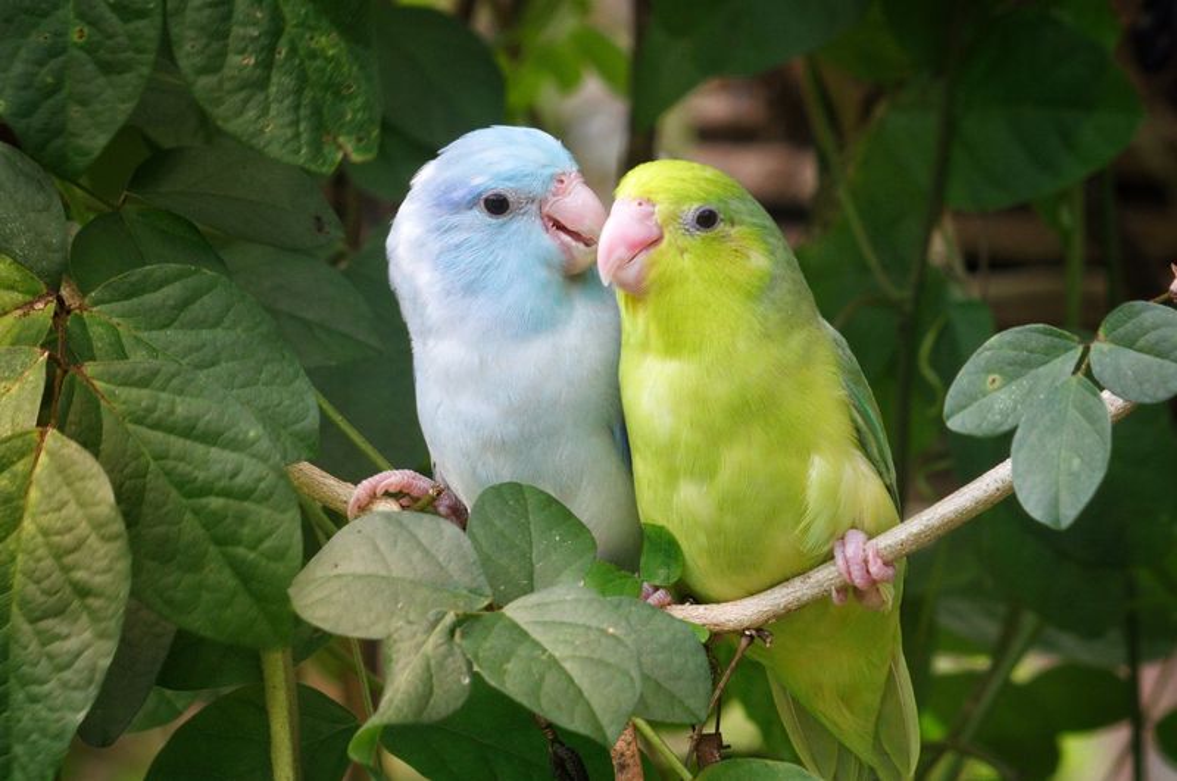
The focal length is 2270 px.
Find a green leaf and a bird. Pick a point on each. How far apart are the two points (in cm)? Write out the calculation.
Green leaf: at (193, 496), depth ≈ 30.6 cm
Bird: at (512, 333), depth ≈ 36.1 cm
Offset in the image plane ≈ 4.7 cm
Depth offset = 36.1 - 30.6 = 5.5 cm
Straight-line distance = √(offset in the image plane² + depth offset²) = √(4.7² + 5.5²) = 7.2 cm
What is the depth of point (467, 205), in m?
0.36
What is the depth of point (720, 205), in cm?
35.1
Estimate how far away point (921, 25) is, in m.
0.47
